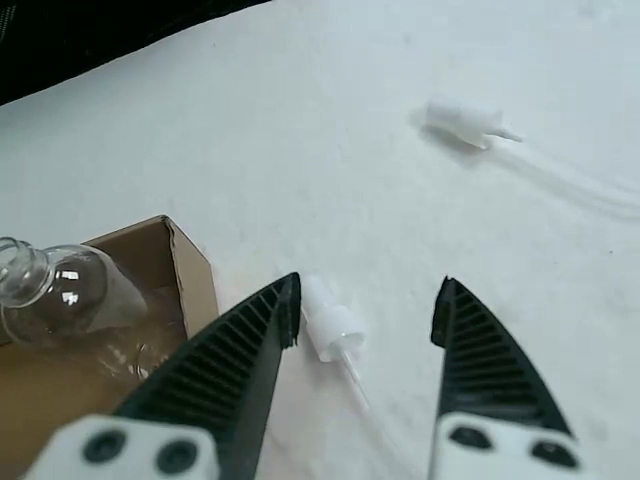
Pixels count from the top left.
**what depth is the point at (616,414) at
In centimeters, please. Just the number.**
19.0

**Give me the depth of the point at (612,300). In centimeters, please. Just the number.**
21.7

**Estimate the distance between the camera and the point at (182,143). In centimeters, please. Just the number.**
34.2

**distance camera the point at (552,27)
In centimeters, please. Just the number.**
33.4

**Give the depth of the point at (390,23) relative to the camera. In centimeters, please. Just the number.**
37.4

